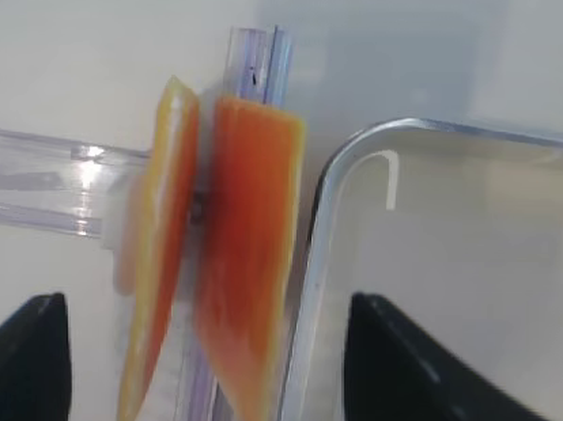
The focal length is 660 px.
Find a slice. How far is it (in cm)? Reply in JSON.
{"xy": [257, 139], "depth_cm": 18.1}
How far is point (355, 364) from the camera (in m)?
0.111
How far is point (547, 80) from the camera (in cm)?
23.8
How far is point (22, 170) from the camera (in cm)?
25.1
